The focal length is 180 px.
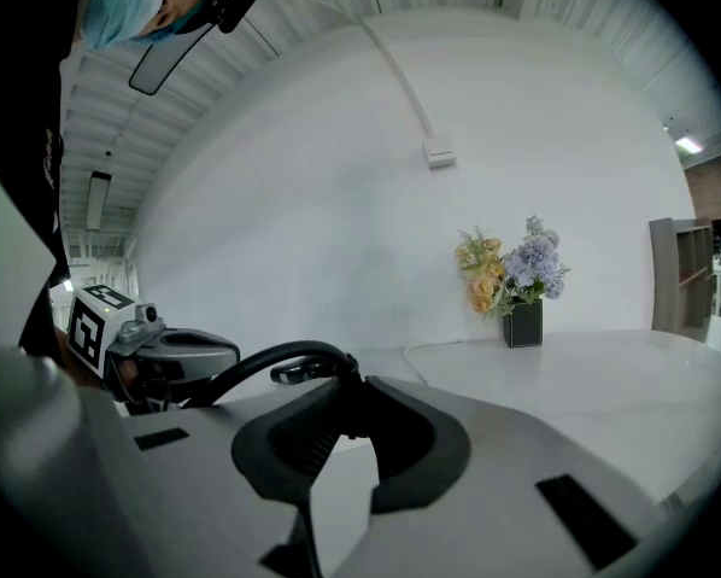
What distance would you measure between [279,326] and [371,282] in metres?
0.426

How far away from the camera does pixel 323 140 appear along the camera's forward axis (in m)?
0.588

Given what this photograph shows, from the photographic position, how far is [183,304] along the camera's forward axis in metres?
0.929

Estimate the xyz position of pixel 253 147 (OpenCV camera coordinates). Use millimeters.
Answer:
(-528, -704, 682)

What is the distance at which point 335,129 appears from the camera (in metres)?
0.572

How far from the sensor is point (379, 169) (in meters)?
0.548

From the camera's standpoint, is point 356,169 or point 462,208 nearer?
point 462,208

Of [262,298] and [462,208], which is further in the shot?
[262,298]

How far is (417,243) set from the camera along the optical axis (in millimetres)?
541

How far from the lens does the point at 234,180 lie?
0.724 m

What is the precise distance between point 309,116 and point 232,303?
3.094ft

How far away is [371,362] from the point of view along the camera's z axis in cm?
51.9

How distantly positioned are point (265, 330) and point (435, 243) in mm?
743

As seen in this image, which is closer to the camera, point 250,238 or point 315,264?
point 315,264

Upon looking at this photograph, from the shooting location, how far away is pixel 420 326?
1.843 feet

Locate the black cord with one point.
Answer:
(255, 363)

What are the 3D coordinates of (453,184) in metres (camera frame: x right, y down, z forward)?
(0.297, -0.328, 0.492)

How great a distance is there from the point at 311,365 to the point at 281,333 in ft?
1.218
